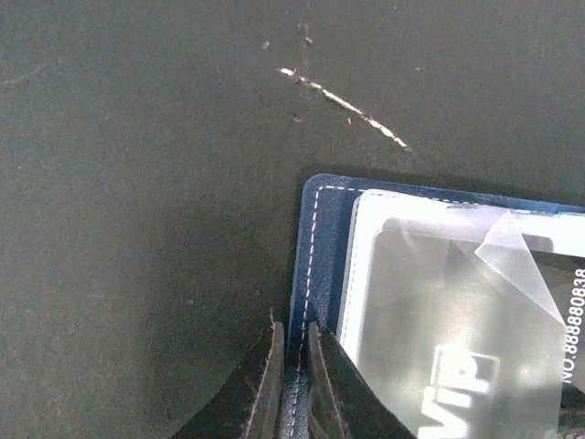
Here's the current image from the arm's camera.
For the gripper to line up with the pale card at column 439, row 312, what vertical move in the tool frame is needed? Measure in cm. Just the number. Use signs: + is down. -0.5
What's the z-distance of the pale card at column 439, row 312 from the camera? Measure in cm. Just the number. 10.0
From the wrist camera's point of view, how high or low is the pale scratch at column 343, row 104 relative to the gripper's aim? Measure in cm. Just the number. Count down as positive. -5.8
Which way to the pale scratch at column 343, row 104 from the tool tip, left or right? right
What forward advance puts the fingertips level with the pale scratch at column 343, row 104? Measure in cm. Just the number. 3.1
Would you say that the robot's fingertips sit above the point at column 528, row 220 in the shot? no
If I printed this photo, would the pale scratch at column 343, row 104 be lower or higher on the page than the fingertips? higher
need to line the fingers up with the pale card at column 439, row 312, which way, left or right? right
